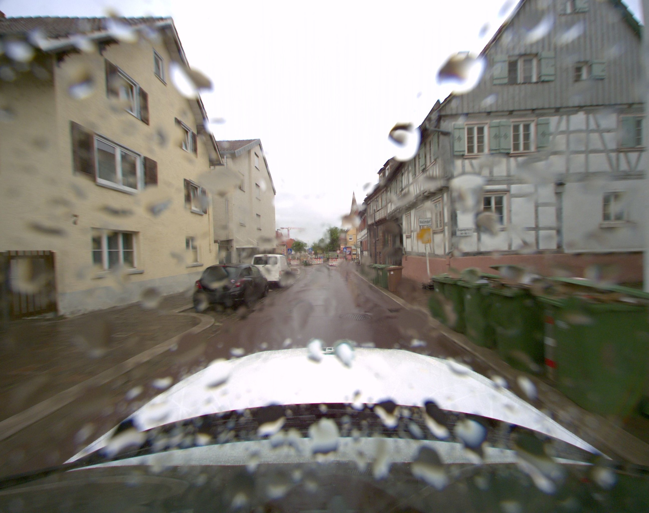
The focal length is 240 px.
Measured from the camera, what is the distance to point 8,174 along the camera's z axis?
21.1 feet

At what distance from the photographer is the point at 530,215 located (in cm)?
913

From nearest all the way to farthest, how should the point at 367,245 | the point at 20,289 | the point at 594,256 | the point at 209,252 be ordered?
1. the point at 20,289
2. the point at 594,256
3. the point at 209,252
4. the point at 367,245

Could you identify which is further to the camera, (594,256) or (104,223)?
(594,256)

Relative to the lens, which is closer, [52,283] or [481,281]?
[481,281]

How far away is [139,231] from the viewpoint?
9.04 metres

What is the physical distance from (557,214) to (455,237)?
378cm

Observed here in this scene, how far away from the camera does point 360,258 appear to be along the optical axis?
3727cm

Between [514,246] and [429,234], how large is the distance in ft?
9.95

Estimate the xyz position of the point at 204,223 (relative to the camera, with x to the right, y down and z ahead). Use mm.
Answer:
(-6988, -1748, 13637)

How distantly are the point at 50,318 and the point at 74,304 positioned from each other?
0.57 meters

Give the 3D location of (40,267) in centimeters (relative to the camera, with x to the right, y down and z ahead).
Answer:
(-735, 32, 619)

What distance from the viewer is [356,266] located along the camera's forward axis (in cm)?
3269

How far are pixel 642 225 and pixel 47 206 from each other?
13635mm

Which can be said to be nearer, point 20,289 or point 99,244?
point 20,289

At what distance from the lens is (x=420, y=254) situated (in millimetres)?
12978

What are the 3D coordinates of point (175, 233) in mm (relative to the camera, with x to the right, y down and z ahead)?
(-7022, -978, 11130)

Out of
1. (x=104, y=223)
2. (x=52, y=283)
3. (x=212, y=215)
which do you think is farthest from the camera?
(x=212, y=215)

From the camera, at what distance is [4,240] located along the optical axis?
21.1 ft

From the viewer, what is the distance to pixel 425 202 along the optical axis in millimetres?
11926

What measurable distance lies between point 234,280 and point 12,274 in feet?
15.6

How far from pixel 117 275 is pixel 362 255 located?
103 feet

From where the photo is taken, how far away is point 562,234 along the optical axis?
9.11m
